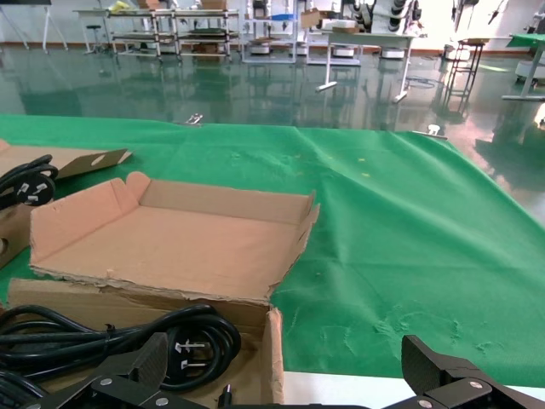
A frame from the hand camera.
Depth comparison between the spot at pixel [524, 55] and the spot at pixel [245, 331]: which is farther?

spot at pixel [524, 55]

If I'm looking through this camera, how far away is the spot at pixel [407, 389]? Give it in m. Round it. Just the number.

0.2

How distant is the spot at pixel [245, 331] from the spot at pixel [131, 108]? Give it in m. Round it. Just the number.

3.4

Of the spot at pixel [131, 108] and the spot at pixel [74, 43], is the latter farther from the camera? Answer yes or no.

Yes.

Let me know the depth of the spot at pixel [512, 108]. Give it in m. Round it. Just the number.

3.1

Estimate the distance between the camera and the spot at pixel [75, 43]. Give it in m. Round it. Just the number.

5.2

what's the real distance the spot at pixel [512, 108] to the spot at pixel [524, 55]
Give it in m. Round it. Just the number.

2.0

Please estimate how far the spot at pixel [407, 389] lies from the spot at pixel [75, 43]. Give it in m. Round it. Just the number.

6.5

